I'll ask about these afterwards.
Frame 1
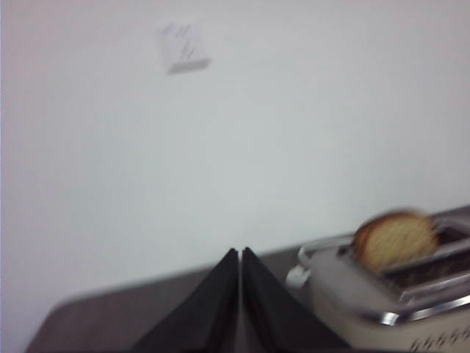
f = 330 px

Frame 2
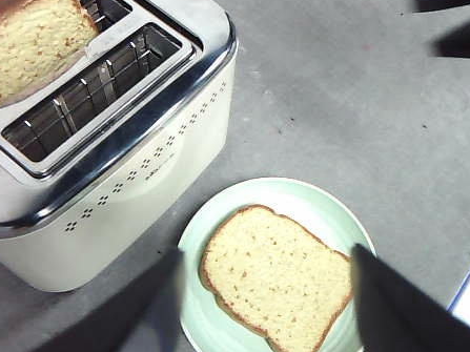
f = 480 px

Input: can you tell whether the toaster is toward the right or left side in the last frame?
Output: left
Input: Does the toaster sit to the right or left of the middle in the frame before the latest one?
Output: right
